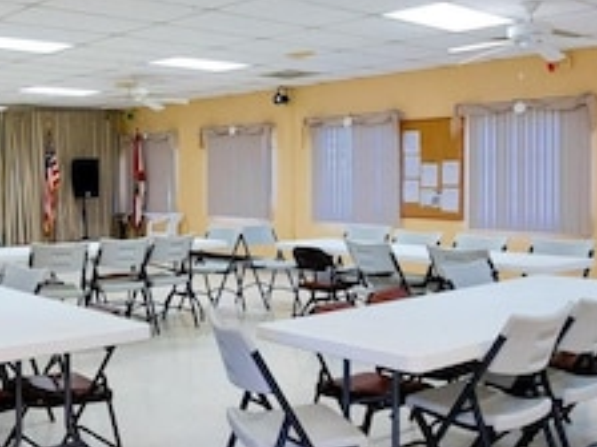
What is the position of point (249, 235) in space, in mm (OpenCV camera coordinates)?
(-579, 124, 8416)

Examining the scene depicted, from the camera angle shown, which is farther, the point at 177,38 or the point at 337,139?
the point at 337,139

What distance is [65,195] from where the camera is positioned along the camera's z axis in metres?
12.6

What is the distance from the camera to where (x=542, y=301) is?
3.99 metres

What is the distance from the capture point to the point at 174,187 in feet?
40.5

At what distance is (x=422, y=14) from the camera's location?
6.09 metres

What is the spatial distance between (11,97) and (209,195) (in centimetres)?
329

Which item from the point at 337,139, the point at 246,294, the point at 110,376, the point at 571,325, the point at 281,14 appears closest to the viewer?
the point at 571,325

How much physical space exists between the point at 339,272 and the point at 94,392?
12.9 feet

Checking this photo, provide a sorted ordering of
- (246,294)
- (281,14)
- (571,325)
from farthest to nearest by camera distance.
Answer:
1. (246,294)
2. (281,14)
3. (571,325)

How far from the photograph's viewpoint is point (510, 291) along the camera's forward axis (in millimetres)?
4327

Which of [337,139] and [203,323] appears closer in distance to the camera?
[203,323]

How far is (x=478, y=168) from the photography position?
352 inches

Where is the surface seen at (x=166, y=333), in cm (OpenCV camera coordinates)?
(-110, 90, 625)

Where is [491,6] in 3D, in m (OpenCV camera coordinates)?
(1.33, -1.56, 5.85)

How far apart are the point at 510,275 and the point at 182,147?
6793mm

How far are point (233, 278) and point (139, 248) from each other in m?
3.43

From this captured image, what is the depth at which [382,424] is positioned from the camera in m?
4.30

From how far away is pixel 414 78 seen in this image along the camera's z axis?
30.9 feet

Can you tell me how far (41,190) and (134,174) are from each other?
161cm

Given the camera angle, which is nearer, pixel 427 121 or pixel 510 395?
pixel 510 395

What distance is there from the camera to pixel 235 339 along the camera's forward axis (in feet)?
8.68

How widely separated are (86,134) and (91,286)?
729 centimetres
